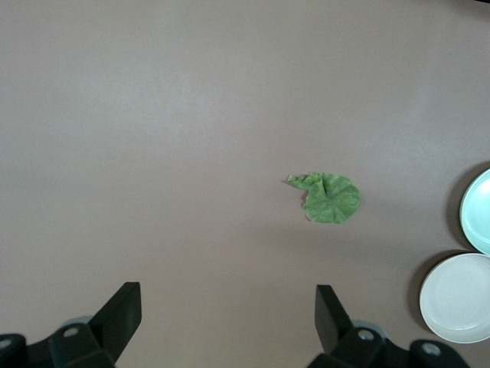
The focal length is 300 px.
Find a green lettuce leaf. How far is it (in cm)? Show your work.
Pixel: (332, 201)
Opposite edges: (320, 222), (325, 173)
Size in the image = √((325 − 320)² + (222 − 173)²) = 49 px
Physical size ≈ 10.1 cm
Distance = focal length × physical size ÷ size in the image = 300 × 10.1 ÷ 49 = 61.8 cm
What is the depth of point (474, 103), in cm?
58.2
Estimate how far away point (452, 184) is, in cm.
60.3
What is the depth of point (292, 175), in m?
0.605
